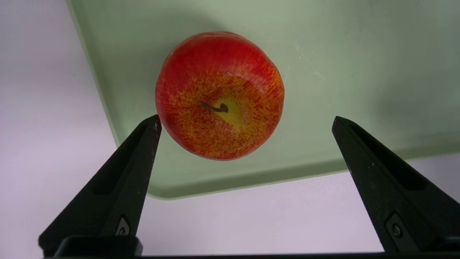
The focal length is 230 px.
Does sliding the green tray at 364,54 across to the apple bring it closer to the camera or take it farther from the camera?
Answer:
closer
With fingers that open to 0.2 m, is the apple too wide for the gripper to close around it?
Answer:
no
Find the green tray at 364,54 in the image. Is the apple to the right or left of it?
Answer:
left
